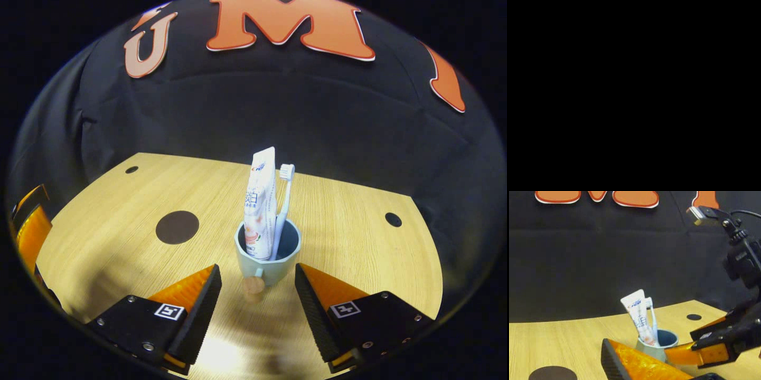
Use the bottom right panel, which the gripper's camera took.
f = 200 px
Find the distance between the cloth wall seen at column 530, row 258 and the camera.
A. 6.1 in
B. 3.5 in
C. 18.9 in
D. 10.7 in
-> C.
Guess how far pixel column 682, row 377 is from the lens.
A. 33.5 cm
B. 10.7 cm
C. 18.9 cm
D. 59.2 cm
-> B.
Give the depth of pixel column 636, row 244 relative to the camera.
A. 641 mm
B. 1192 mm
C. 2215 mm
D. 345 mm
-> A.
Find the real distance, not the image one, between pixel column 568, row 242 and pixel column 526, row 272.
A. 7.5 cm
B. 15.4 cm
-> B.
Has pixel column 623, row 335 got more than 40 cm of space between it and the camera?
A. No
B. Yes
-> B.
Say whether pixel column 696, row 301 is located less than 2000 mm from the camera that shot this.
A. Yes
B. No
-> A.
